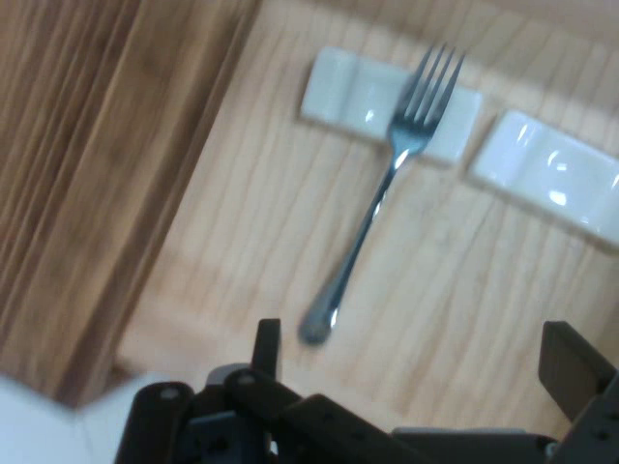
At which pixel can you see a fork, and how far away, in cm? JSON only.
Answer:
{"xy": [378, 200], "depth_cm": 37.3}

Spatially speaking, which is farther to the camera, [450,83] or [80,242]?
[450,83]

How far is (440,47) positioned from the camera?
0.378 metres

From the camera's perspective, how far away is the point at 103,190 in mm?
299

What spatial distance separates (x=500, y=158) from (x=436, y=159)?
0.039m

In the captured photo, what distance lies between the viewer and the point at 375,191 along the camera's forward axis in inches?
15.21

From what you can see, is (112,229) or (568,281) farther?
(568,281)

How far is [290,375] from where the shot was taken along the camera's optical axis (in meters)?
0.396

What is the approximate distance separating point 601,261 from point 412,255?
11.5 centimetres

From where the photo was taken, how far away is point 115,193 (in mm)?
298

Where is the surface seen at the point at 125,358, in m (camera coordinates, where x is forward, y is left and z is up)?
(0.411, 0.129, -0.089)

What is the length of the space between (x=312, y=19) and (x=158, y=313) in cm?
22.5

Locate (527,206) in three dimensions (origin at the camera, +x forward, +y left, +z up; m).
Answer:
(0.373, -0.138, 0.016)

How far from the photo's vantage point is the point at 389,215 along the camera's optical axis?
385 millimetres

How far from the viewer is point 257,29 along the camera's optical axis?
39.3cm

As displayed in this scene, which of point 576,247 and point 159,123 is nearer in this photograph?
point 159,123

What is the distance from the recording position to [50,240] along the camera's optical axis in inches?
11.99

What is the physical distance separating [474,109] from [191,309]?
0.228m
